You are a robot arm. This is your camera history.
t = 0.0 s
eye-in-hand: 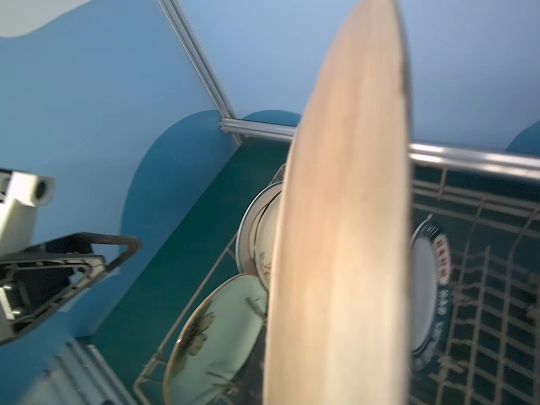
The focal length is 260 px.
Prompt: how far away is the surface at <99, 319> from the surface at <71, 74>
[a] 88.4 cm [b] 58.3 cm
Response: [b]

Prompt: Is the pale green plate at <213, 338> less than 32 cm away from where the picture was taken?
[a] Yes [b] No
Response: [b]

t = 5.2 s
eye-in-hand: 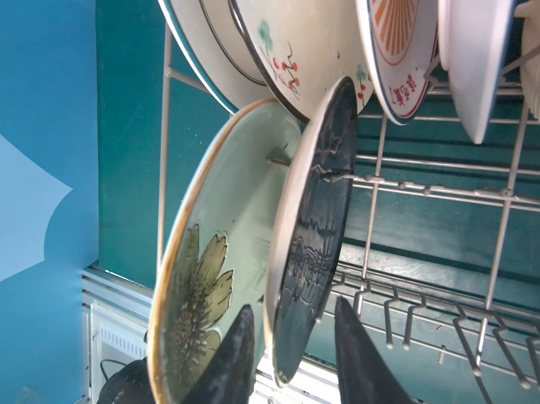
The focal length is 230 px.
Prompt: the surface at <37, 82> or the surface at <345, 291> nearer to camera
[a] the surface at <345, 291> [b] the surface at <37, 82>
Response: [a]

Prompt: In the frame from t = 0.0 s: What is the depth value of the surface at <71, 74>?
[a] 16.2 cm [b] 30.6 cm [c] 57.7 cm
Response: [c]

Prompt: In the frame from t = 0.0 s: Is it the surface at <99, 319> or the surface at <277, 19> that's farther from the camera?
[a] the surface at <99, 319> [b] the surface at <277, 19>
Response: [a]

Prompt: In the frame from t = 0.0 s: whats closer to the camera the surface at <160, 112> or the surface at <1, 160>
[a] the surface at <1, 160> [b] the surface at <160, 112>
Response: [a]

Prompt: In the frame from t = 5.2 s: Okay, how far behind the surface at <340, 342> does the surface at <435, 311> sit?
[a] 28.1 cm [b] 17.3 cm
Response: [b]

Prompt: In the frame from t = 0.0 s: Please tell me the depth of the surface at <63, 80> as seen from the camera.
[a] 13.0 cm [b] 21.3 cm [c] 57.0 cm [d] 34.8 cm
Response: [c]

